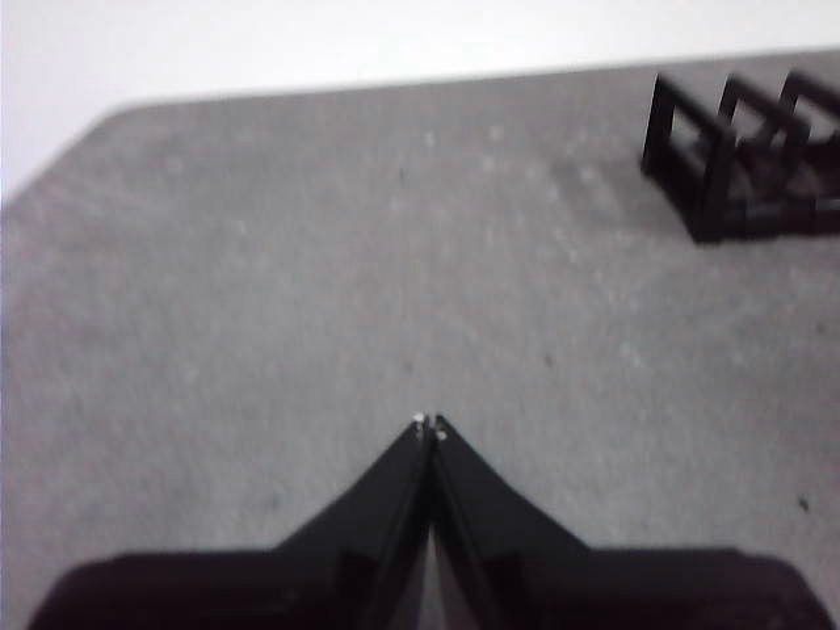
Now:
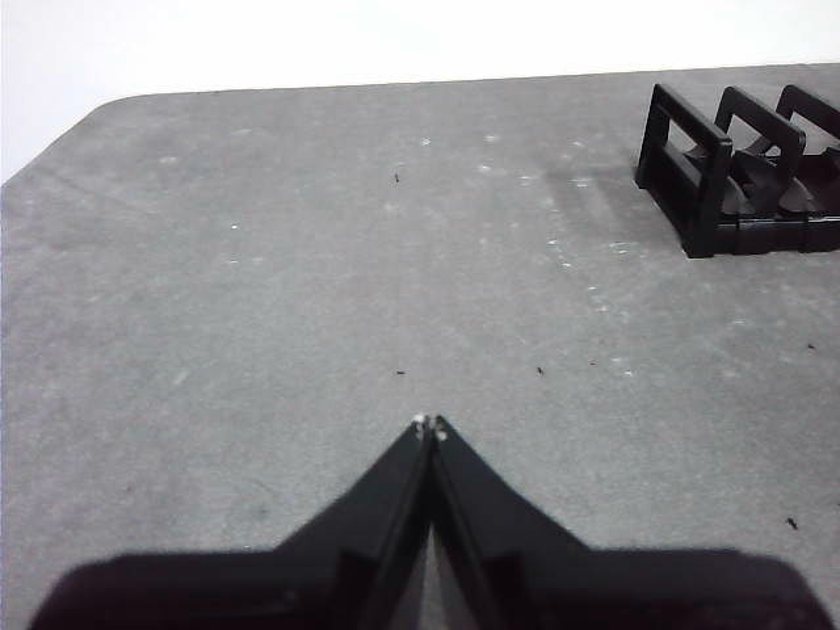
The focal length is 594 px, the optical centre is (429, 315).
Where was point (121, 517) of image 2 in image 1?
[136, 511]
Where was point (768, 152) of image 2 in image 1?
[773, 138]
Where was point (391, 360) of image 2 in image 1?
[399, 353]
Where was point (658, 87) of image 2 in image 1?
[661, 76]
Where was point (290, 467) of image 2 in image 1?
[302, 460]
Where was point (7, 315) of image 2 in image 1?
[21, 319]
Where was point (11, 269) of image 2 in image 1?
[24, 274]
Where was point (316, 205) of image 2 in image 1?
[323, 204]
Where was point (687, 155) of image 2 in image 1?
[691, 144]
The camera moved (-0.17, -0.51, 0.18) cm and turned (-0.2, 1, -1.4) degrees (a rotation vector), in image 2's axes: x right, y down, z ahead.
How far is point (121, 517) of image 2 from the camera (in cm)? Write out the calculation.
Same point in image 1: (136, 511)
Lens distortion: small
With the camera's turn undone = (136, 511) rotated by (0.2, -1, 1.4) degrees = (119, 503)
Parallax in y = 503 - 517 = -14 px
Pixels from centre = 503 - 315 = 188 px
Depth = (focal length * move down - pixels from centre * move ahead) / parallax = (594 * (-0.51) - 188 * 0.18) / (-14) = (-302.94 - 33.84) / (-14) = -336.78 / (-14) = 24.1 cm
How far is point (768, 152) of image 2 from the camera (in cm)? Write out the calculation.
Same point in image 1: (773, 138)
Lens distortion: small
With the camera's turn undone = (773, 138) rotated by (0.2, -1, 1.4) degrees = (764, 146)
Parallax in y = 146 - 152 = -6 px, too small to triangulate
Depth by eye: about 46.0 cm
